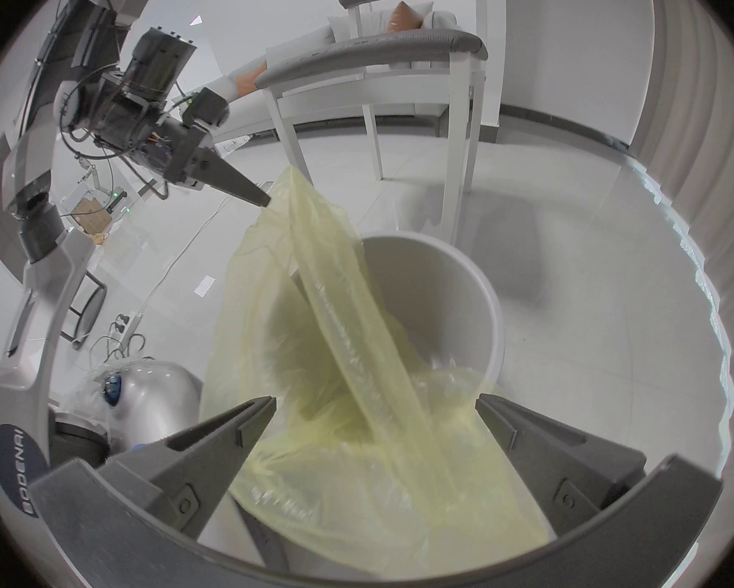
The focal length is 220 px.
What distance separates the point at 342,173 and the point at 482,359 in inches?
36.34

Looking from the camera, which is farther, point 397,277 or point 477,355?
point 397,277

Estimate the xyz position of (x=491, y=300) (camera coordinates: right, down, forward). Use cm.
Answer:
(11.4, 0.6, 18.1)

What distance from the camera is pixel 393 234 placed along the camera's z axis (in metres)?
0.244

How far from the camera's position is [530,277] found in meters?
0.438

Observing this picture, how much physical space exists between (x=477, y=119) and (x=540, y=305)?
0.514 meters

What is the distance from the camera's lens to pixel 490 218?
56.5cm

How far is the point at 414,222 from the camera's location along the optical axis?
60.5cm

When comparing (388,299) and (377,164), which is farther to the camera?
(377,164)

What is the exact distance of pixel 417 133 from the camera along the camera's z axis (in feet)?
3.369

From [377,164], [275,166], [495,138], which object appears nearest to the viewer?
[377,164]

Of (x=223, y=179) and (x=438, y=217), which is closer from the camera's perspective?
(x=223, y=179)

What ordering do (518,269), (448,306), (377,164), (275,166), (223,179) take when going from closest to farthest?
1. (223,179)
2. (448,306)
3. (518,269)
4. (377,164)
5. (275,166)

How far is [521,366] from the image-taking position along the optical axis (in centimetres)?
34.3

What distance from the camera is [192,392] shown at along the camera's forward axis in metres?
0.202

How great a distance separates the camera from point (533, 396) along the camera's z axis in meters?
0.310

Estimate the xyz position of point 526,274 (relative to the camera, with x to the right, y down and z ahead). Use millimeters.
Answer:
(386, -46, 445)

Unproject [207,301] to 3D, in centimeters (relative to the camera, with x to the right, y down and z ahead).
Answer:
(-50.2, 2.5, 59.0)

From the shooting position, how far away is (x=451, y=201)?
337 millimetres

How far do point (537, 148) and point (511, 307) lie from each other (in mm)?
1074

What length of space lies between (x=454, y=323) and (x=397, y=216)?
0.463m

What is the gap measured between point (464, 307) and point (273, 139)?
2016 mm

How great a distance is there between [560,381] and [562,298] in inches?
7.83
